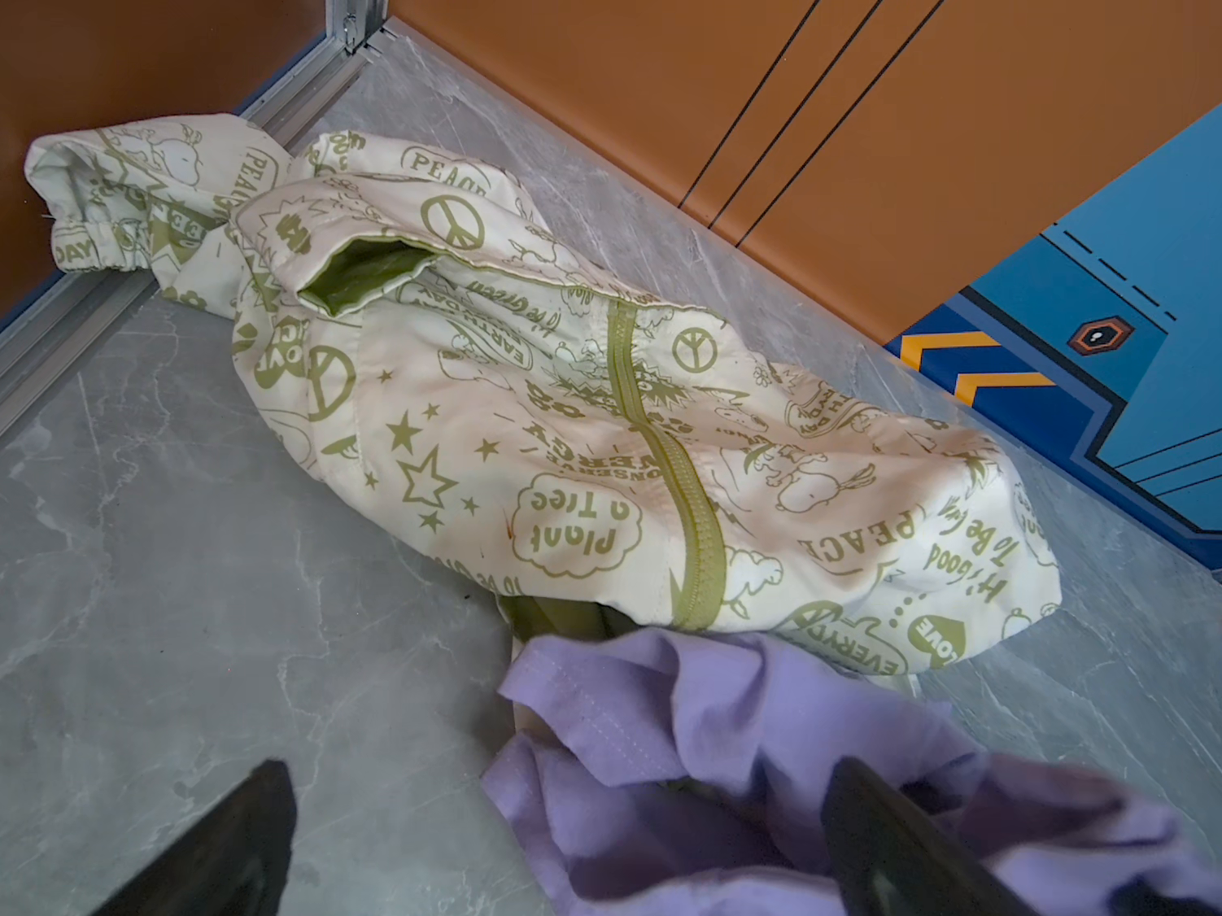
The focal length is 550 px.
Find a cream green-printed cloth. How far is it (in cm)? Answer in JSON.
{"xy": [831, 537], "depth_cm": 22.3}
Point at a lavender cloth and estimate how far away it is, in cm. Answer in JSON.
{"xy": [684, 883], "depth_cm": 19.6}
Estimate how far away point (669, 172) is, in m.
0.543
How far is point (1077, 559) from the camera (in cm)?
58.0
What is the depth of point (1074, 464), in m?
0.669
